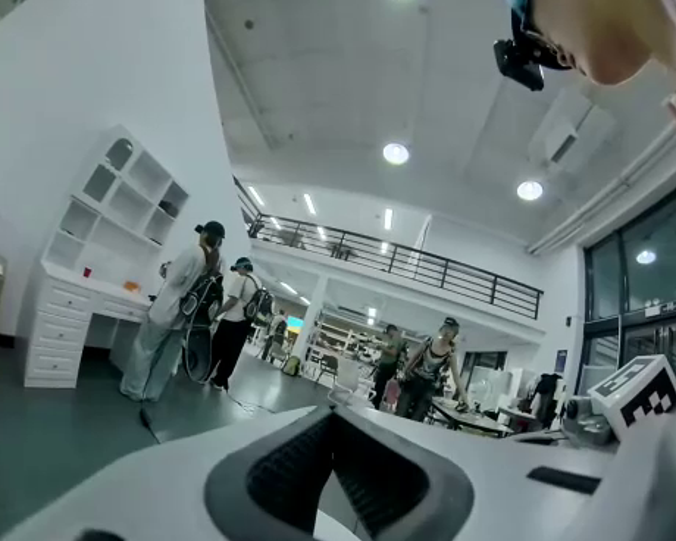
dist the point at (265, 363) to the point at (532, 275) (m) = 6.969
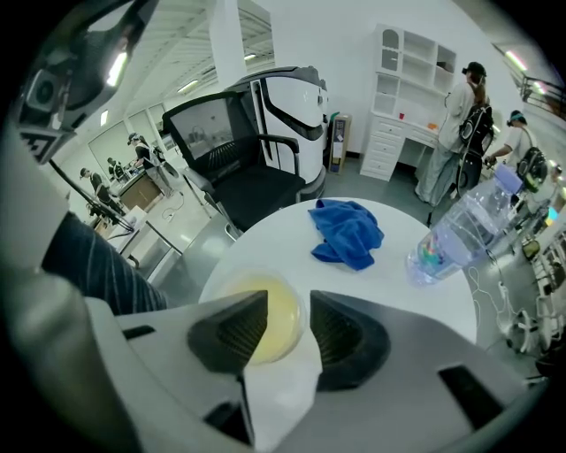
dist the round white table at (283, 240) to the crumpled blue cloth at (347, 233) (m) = 0.108
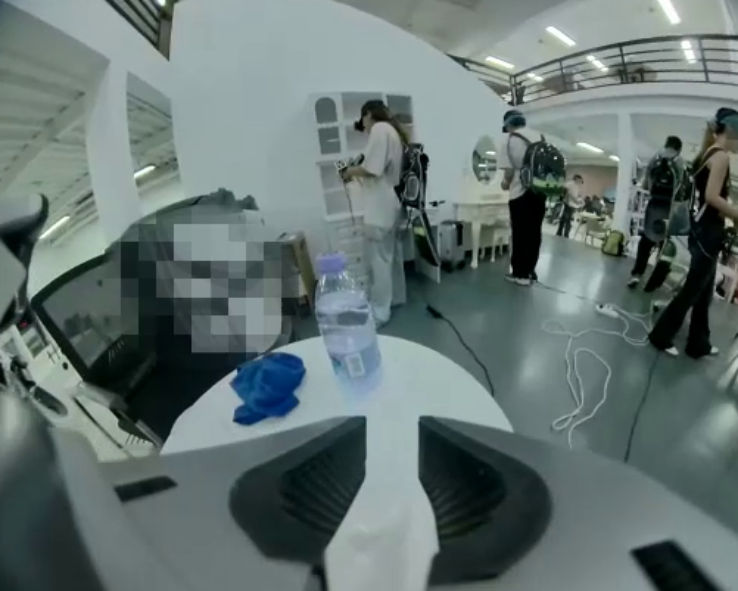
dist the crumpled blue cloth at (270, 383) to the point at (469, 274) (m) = 2.306
